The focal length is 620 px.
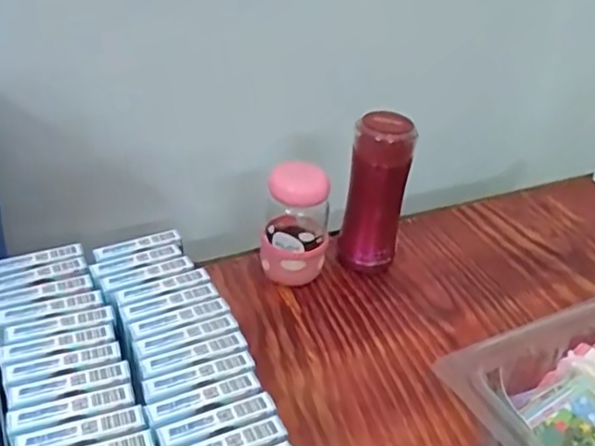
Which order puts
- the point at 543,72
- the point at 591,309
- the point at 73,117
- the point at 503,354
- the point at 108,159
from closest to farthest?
the point at 503,354 → the point at 591,309 → the point at 73,117 → the point at 108,159 → the point at 543,72

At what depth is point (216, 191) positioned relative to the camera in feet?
3.473

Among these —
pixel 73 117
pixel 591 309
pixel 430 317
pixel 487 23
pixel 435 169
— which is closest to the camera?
pixel 591 309

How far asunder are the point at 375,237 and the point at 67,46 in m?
0.388

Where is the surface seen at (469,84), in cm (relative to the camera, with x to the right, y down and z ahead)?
(30.8, -24.8, 111.3)

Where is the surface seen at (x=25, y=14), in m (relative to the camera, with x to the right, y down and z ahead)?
(-0.205, -0.158, 0.469)

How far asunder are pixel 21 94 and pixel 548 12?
82.8 centimetres

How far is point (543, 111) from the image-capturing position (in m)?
1.182

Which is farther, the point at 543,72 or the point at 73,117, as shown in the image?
the point at 543,72

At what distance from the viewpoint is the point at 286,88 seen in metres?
0.902

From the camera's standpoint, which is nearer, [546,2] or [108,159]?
[108,159]

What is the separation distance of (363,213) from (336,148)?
387 millimetres

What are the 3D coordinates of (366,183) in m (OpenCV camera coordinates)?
(0.077, -0.045, 0.697)

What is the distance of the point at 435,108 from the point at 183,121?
1.602 feet

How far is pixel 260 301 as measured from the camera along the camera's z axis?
68.4 centimetres

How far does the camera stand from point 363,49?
927 millimetres

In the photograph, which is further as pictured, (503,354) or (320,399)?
(320,399)

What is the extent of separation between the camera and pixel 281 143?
102.4cm

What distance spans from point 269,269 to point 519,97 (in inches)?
26.91

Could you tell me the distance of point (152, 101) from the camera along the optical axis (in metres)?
0.793

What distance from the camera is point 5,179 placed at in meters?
0.894

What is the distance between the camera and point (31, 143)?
82.4 centimetres

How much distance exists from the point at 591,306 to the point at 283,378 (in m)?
0.286
